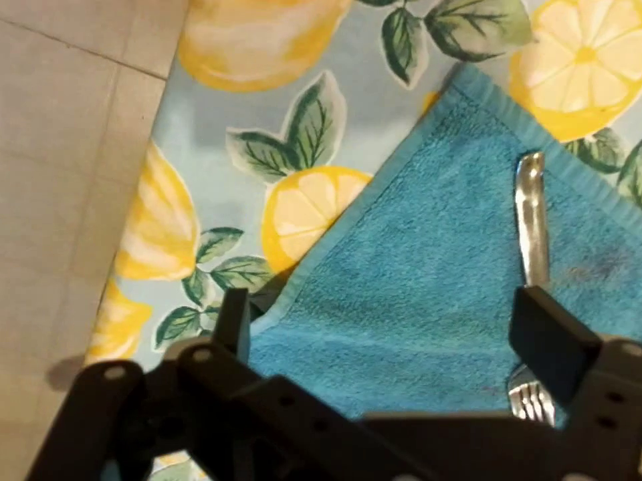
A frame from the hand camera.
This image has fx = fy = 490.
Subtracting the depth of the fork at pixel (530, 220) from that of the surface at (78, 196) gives 707 mm.
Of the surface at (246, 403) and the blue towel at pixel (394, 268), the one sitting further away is the blue towel at pixel (394, 268).
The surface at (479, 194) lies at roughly 266 mm from the camera.
